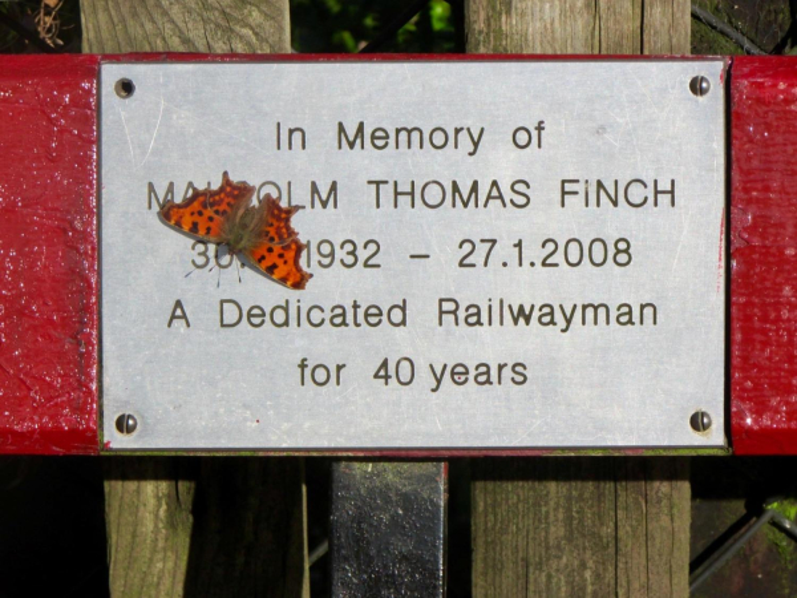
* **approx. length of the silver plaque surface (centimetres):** 16.8
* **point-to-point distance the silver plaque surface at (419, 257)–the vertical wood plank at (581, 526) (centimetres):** 9.4
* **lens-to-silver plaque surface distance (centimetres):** 32.5
